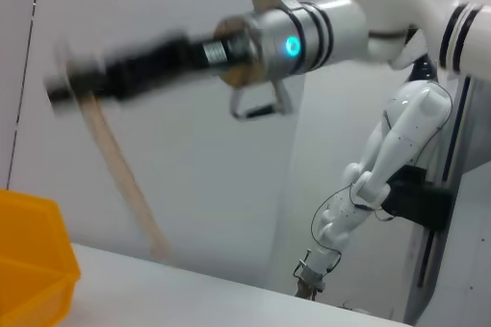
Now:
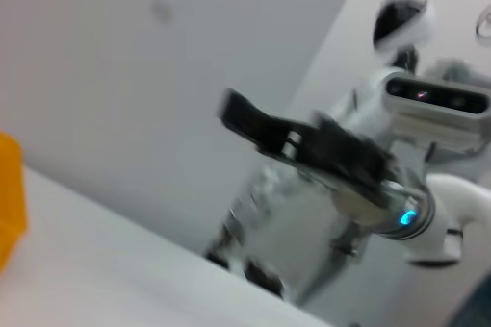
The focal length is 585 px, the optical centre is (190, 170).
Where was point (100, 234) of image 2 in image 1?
[157, 285]
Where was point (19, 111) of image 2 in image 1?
[70, 207]
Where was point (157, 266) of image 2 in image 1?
[214, 300]
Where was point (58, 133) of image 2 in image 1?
[106, 216]
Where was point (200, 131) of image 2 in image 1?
[227, 178]
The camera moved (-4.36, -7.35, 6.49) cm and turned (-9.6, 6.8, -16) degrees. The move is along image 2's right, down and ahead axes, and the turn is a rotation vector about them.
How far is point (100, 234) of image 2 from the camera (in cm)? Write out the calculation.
Match in image 1: (157, 285)
Lens distortion: small
Without the rotation = (157, 285) rotated by (9.6, -6.8, 16) degrees = (71, 165)
Disparity in y = 165 - 234 = -69 px
Pixels from centre = 165 - 170 = -5 px
Depth = (focal length * move down - pixels from centre * move ahead) / disparity = (585 * (-7.35) - (-5) * 6.49) / (-69) = (-4299.75 - (-32.45)) / (-69) = -4267.3 / (-69) = 61.8 cm
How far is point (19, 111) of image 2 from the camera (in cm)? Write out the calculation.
Match in image 1: (70, 207)
Lens distortion: small
Without the rotation = (70, 207) rotated by (9.6, -6.8, 16) degrees = (3, 63)
Disparity in y = 63 - 111 = -48 px
Pixels from centre = 63 - 170 = -107 px
Depth = (focal length * move down - pixels from centre * move ahead) / disparity = (585 * (-7.35) - (-107) * 6.49) / (-48) = (-4299.75 - (-694.43)) / (-48) = -3605.32 / (-48) = 75.1 cm
